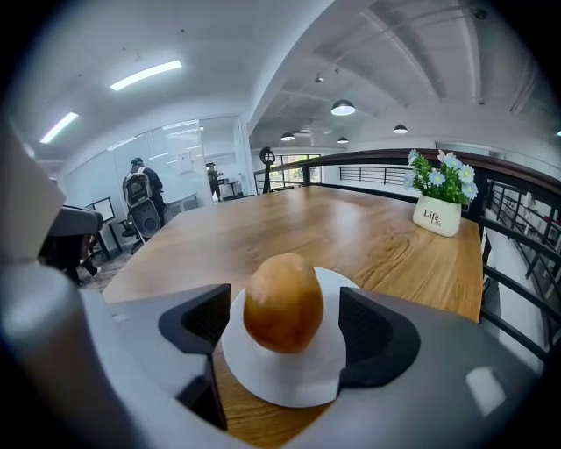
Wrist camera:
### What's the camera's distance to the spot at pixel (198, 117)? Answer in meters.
2.194 meters

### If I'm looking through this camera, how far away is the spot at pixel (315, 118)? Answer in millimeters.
4911 millimeters

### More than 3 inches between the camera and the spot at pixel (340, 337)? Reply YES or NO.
YES

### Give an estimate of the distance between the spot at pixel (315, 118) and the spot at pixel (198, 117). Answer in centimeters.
488.6 centimeters

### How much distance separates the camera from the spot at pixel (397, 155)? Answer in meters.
0.455 meters

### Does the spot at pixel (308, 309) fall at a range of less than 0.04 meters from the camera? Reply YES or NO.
NO

